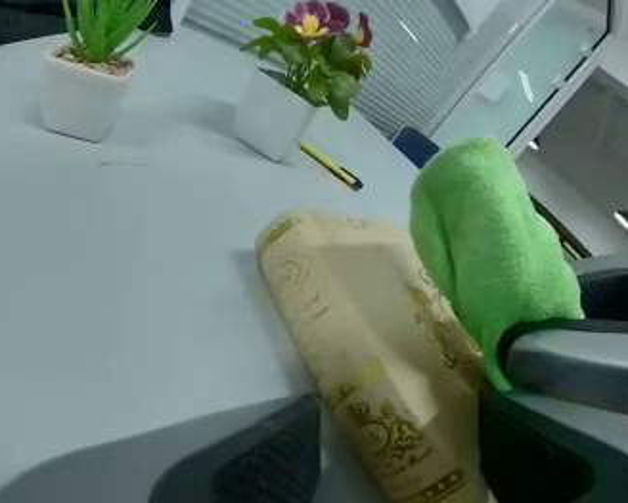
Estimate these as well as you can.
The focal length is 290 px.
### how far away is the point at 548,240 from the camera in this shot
Its depth is about 7.7 cm.

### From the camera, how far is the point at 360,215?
I'd say 29.4 cm.

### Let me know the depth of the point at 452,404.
That's 9.7 cm.

